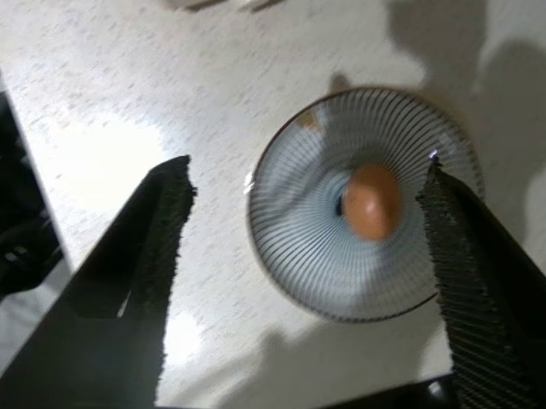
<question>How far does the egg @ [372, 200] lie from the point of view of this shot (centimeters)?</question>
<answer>About 35.5 centimeters from the camera.</answer>
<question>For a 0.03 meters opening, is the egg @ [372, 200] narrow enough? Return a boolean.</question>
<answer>false</answer>
